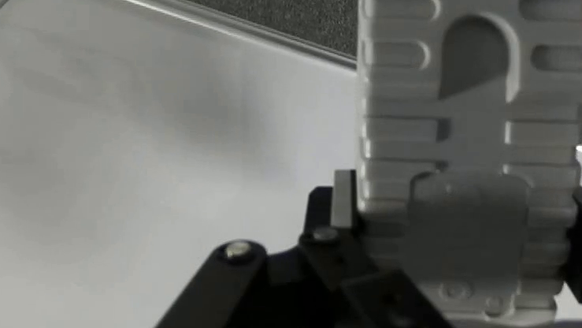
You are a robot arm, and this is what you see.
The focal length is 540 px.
The spot at pixel (509, 272) is how far from the camera (m)?
Depth: 0.140 m.

In this picture, how far from the camera is the spot at pixel (349, 216) (m)?
Maybe 0.137 m.

distance from camera to the spot at pixel (442, 86) (m)?
Somewhere near 0.129 m.

how far is it the spot at pixel (349, 216) to the spot at pixel (442, 86)
(Unit: m)
About 0.040 m apart.

Depth reading at the spot at pixel (394, 7) (m)?
Maybe 0.125 m.

How far is the spot at pixel (76, 239) from me, looking through this camera (m)?
Roughly 0.431 m from the viewpoint.

